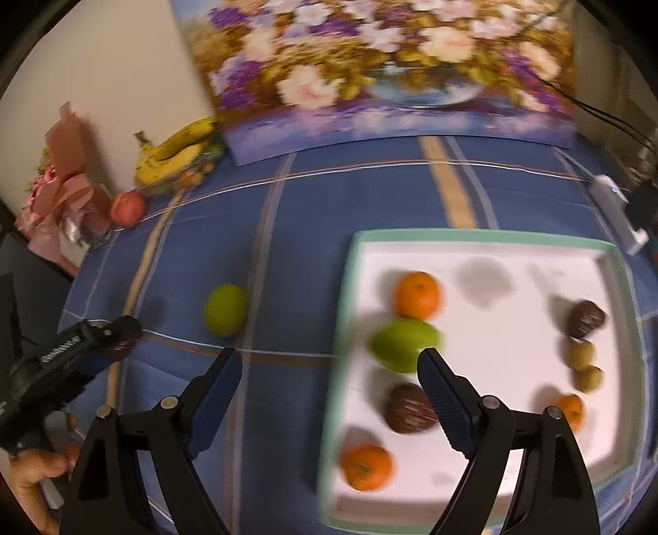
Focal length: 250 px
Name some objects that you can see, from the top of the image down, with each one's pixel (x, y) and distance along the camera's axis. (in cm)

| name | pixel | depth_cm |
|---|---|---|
| yellow banana | [193, 133] | 31.8 |
| yellow banana | [149, 170] | 35.3 |
| orange fruit | [418, 295] | 16.6 |
| green lime | [224, 311] | 20.5 |
| green mango | [398, 345] | 15.2 |
| orange fruit | [368, 467] | 12.2 |

